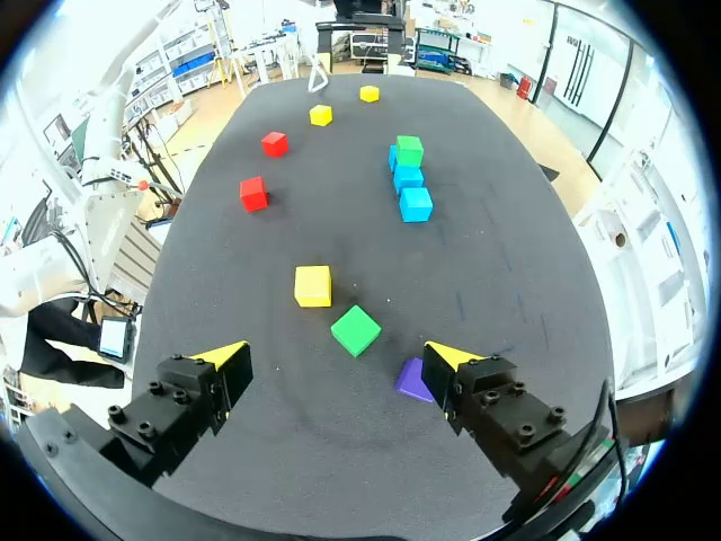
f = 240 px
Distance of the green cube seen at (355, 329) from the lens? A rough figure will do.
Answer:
~0.19 metres
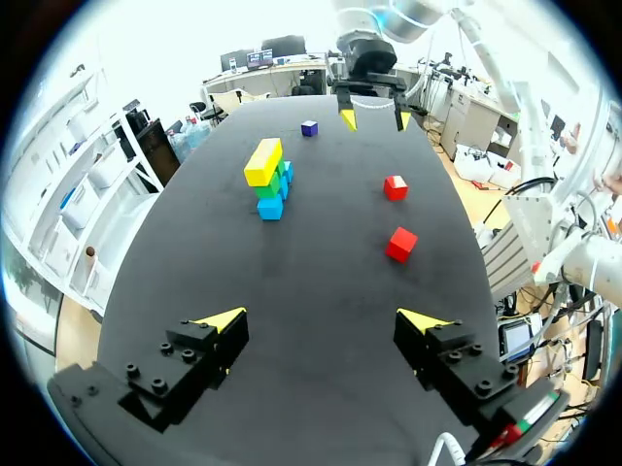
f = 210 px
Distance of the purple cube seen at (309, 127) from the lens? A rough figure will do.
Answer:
~0.45 metres
